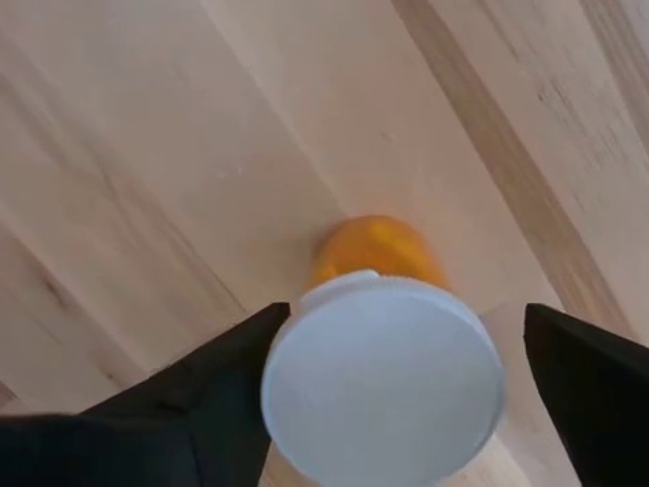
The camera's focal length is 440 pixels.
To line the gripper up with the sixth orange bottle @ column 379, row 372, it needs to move 1 centimeter left.
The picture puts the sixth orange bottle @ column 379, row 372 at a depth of 8 centimeters.
